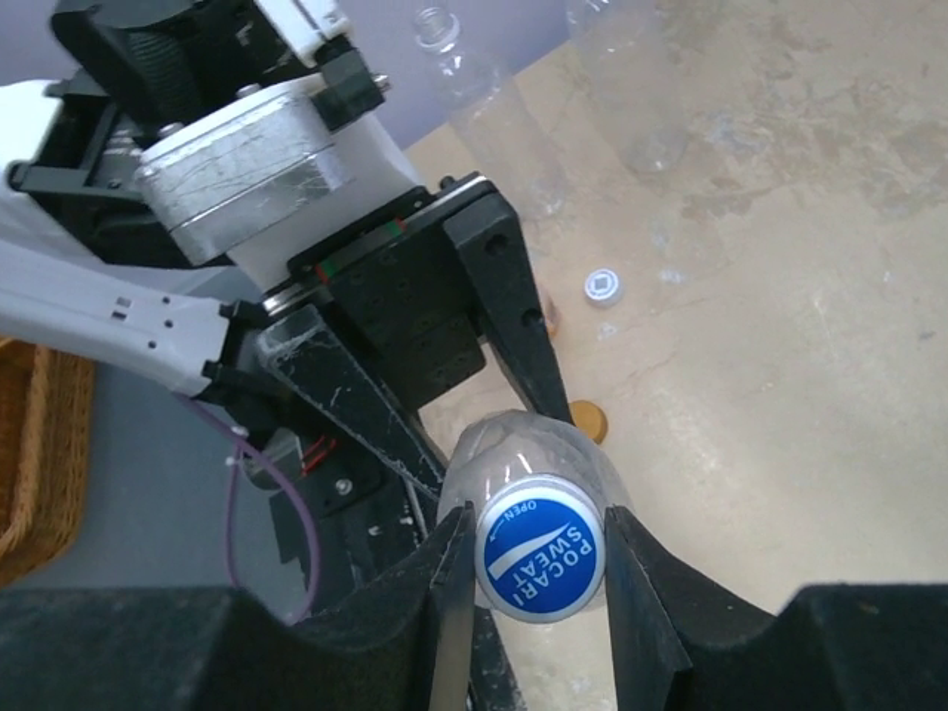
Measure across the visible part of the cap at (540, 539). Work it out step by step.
Actual size ~ 2.9 cm
Opposite edges: (540, 474), (540, 622)
Size in pixels = 622 - 474 = 148 px
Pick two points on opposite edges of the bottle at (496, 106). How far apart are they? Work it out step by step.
Actual size ~ 5.8 cm
Opposite edges: (456, 131), (518, 93)
Size in pixels = sqrt((518 - 456)**2 + (131 - 93)**2) = 73 px
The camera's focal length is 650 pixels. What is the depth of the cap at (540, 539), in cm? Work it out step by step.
Depth = focal length * actual size / size in pixels = 650 * 2.9 / 148 = 12.7 cm
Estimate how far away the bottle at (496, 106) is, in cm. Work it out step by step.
Depth = focal length * actual size / size in pixels = 650 * 5.8 / 73 = 51.6 cm
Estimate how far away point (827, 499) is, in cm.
42.8
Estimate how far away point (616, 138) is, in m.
0.554
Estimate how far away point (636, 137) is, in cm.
54.4
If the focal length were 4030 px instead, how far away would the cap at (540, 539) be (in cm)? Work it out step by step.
Depth = focal length * actual size / size in pixels = 4030 * 2.9 / 148 = 79.0 cm
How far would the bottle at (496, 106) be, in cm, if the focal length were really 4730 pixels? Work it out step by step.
Depth = focal length * actual size / size in pixels = 4730 * 5.8 / 73 = 375.8 cm
